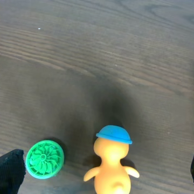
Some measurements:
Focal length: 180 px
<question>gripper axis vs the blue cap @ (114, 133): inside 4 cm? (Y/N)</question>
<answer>N</answer>
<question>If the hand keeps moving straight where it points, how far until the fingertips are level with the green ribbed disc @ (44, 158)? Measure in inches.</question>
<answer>Still 4.3 in.</answer>
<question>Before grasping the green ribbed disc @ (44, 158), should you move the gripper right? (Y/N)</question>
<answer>N</answer>
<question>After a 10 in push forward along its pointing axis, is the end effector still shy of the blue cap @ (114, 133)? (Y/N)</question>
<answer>N</answer>
